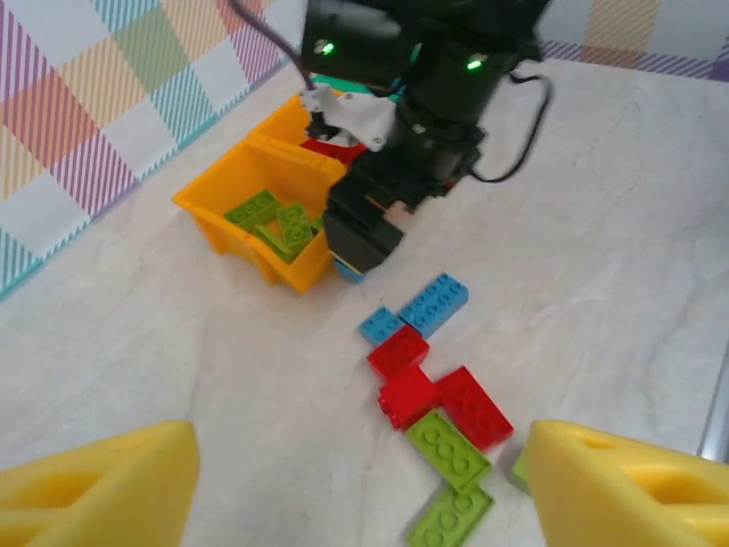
the surface at 584,309 z distance from camera - 406 millimeters.
depth at the surface at 538,527 - 312 millimeters.
the surface at 322,467 camera distance - 364 millimeters.
measured depth of the surface at 383,271 - 474 millimeters.
the surface at 631,202/the surface at 448,358 farther from lens - The surface at 631,202.
